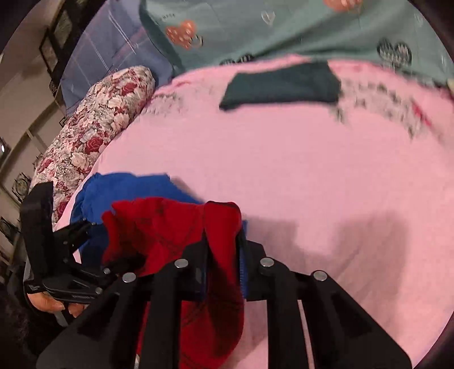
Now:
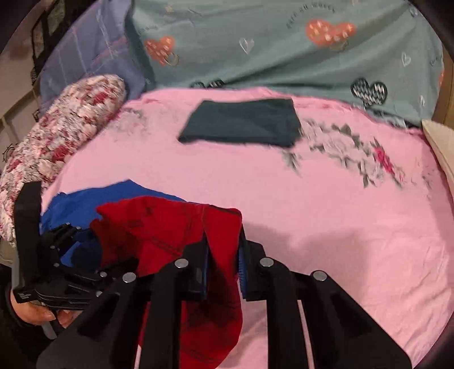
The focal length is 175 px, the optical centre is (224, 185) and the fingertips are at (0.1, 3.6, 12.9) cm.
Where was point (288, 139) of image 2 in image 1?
[332, 95]
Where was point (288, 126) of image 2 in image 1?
[330, 84]
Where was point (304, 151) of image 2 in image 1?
[349, 106]
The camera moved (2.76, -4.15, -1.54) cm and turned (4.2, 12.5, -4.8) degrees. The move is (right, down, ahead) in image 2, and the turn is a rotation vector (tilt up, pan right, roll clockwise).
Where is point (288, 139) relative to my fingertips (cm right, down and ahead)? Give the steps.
Same point in image 1: (332, 95)
Lens distortion: too large to triangulate
Estimated depth ≈ 30.2 cm
Right of the camera ≈ 12.0 cm
Down from the camera ≈ -8.5 cm
From the fingertips = (right, down, depth) - fingertips = (12.0, -8.5, 30.2) - (0.1, 3.6, 12.9) = (11.9, -12.1, 17.3) cm
Between the fingers? no
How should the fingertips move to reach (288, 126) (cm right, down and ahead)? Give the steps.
Same point in image 1: (330, 84)
Lens distortion: too large to triangulate
Estimated depth ≈ 30.5 cm
Right of the camera ≈ 12.3 cm
Down from the camera ≈ -11.2 cm
From the fingertips = (right, down, depth) - fingertips = (12.3, -11.2, 30.5) - (0.1, 3.6, 12.9) = (12.2, -14.8, 17.6) cm
Between the fingers? no
